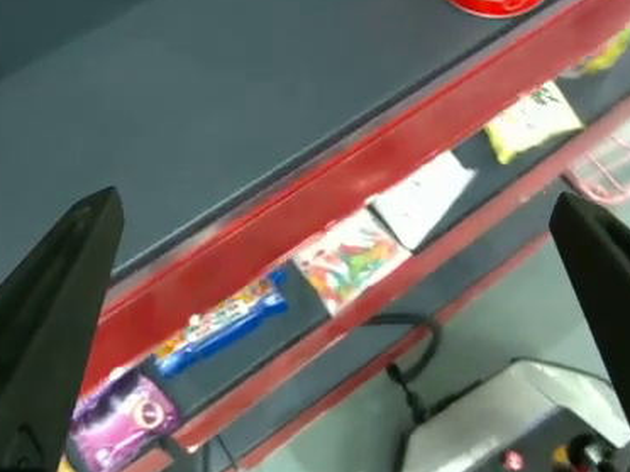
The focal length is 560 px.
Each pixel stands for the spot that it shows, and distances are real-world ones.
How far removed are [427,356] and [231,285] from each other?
0.90 m

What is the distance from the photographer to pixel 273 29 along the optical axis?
312 millimetres

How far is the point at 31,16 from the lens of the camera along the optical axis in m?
0.32

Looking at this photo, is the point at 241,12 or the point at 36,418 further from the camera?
the point at 241,12

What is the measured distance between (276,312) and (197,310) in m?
0.38

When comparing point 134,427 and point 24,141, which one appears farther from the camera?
point 134,427

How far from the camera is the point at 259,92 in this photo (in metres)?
0.30

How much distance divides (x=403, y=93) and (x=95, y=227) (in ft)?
0.71

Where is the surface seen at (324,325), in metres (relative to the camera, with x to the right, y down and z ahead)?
(0.011, 0.109, 0.674)

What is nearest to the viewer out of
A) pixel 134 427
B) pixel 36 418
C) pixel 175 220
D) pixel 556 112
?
pixel 36 418

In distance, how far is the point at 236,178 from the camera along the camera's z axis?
0.904 ft

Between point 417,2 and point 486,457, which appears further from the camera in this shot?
point 486,457

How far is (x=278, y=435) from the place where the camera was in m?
1.02

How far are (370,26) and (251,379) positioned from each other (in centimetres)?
45.7

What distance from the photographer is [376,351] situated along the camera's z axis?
106.5 centimetres

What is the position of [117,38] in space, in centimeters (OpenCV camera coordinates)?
(-11.2, -11.2, 31.2)

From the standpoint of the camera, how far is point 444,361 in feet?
3.81

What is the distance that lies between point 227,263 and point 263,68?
0.356ft

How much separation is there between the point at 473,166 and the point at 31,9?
56.8cm

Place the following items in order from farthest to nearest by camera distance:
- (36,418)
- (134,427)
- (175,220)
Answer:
(134,427) → (175,220) → (36,418)

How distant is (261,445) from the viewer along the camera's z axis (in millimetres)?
1012

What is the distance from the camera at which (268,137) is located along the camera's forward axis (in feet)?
0.93

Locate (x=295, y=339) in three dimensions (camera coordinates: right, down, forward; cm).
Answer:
(-2.4, 12.3, 66.4)
